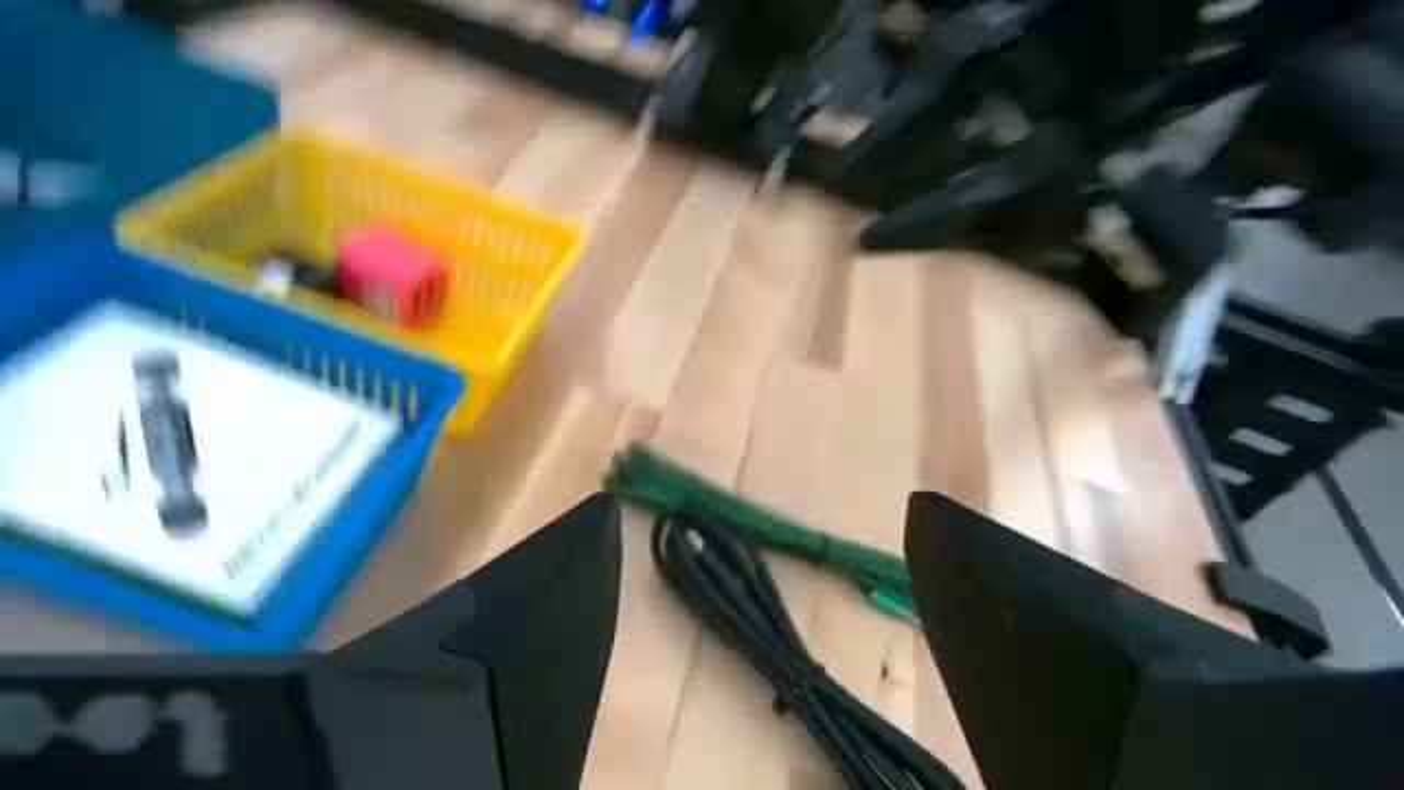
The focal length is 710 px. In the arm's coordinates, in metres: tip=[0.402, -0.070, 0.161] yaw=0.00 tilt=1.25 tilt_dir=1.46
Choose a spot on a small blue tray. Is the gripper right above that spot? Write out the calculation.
Small blue tray: at (66, 275)
Going straight down, the gripper lands: below the image
Offset right in the image ≈ -0.214 m
Offset up in the image ≈ 0.147 m
Image right, in the arm's axes = (cos(yaw), sin(yaw)) = (cos(0.00), sin(0.00)) = (1.000, 0.000)
Image up, in the arm's axes = (-sin(yaw), cos(yaw)) = (0.000, 1.000)
Move = offset right × image right + offset up × image up = -0.214 × (1.000, 0.000) + 0.147 × (0.000, 1.000) = (-0.214, 0.147) m
New position = tip + move = (0.402, -0.070) + (-0.214, 0.147) = (0.188, 0.077) m
Distance to move = √((-0.214)² + 0.147²) = 0.260 m
Lined up (within 0.02 m)? 0.260 ≥ 0.02, so no
